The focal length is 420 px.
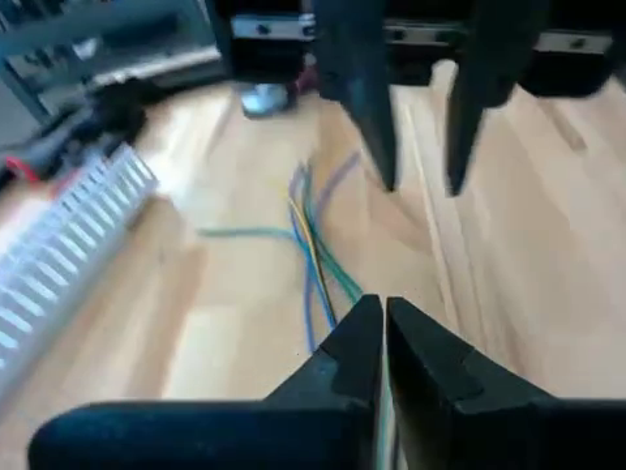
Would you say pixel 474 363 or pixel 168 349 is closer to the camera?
pixel 474 363

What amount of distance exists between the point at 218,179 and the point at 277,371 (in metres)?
0.245

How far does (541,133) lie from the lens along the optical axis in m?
0.372

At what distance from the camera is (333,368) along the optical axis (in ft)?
0.218

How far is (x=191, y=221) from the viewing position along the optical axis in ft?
1.359

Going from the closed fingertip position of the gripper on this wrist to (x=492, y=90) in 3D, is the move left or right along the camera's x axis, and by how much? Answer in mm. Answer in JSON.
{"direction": "right", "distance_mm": 59}

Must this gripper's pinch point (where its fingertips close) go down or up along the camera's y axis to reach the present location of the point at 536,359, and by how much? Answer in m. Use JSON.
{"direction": "down", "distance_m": 0.052}

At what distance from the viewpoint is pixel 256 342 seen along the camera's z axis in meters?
0.295

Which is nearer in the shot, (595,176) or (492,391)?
(492,391)

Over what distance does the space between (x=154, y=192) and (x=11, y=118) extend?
150.78 inches

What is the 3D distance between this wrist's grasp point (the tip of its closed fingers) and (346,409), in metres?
0.075

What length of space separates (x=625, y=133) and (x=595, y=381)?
0.239 meters

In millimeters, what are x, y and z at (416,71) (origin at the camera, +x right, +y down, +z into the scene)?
(50, -79, 201)

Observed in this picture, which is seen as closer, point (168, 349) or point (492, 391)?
point (492, 391)

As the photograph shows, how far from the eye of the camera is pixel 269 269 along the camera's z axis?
34.1cm

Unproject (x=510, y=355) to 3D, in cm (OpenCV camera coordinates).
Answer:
(11.7, 7.1, 23.9)

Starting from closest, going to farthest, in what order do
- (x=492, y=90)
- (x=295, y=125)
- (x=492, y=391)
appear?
(x=492, y=391) → (x=492, y=90) → (x=295, y=125)

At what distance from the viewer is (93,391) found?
0.995 ft

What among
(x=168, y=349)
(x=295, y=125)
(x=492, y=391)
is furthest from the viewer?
(x=295, y=125)

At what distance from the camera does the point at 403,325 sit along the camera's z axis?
8.4cm

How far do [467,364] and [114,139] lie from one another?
0.594 meters

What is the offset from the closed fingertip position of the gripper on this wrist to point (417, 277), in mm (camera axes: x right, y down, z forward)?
(57, 10, 188)

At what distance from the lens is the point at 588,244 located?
0.277m

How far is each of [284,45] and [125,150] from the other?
297 mm

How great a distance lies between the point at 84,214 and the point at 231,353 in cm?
20.0

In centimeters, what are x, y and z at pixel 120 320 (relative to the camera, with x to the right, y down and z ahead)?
(-15.2, 6.8, 34.4)

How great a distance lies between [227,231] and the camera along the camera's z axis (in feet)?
1.273
